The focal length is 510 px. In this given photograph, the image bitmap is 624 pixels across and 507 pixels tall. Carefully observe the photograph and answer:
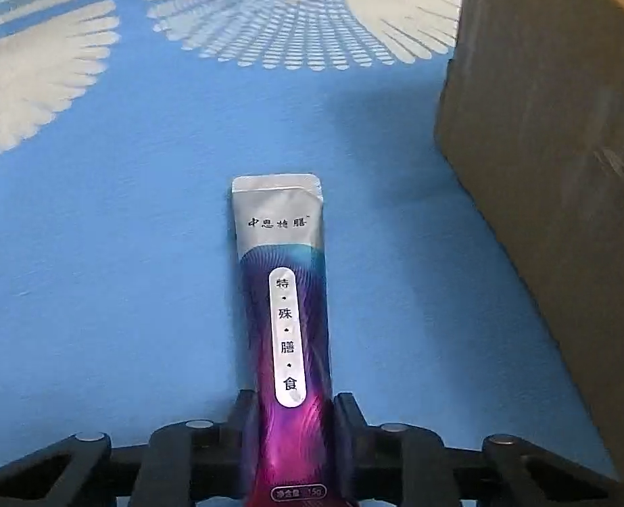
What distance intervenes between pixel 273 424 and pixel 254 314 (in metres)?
0.041

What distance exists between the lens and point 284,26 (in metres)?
0.332

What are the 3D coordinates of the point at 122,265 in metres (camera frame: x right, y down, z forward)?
(-0.084, 0.005, 0.214)

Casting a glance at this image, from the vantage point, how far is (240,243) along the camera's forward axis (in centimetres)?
18.9

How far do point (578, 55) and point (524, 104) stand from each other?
0.126ft

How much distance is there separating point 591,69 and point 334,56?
0.203 m

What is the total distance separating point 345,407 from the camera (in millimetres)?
127

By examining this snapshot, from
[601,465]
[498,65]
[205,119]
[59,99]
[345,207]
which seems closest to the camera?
[601,465]

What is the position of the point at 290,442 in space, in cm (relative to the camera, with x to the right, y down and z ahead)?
(-0.6, 5.4, 13.7)

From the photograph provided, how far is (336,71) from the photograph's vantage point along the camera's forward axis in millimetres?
296

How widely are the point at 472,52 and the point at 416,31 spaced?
14.9 centimetres

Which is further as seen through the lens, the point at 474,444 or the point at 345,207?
the point at 345,207

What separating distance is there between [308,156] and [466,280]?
10.1cm

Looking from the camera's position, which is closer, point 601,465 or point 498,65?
point 601,465

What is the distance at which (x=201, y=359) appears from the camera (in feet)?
0.606

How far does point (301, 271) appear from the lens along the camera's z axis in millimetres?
174

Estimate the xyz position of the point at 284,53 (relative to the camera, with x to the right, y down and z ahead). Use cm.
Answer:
(-1.7, -13.2, 31.2)

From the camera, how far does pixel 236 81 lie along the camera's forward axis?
295mm

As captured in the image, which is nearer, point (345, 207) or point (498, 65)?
point (498, 65)

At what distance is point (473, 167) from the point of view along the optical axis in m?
0.224

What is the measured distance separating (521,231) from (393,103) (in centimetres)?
11.7

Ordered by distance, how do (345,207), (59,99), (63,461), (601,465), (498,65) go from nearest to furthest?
(63,461), (601,465), (498,65), (345,207), (59,99)

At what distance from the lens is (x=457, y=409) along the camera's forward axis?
17.0 cm
